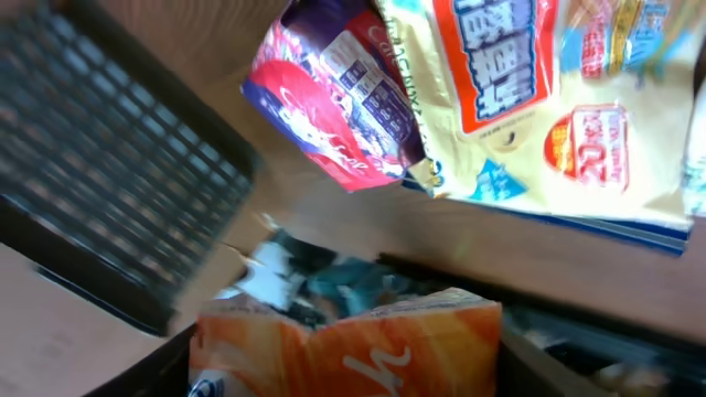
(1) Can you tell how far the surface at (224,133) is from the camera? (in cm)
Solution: 52.6 cm
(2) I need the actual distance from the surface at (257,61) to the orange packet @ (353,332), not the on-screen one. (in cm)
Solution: 21.1 cm
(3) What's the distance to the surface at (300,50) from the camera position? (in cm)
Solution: 19.7 cm
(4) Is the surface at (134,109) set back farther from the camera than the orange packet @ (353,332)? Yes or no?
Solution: yes
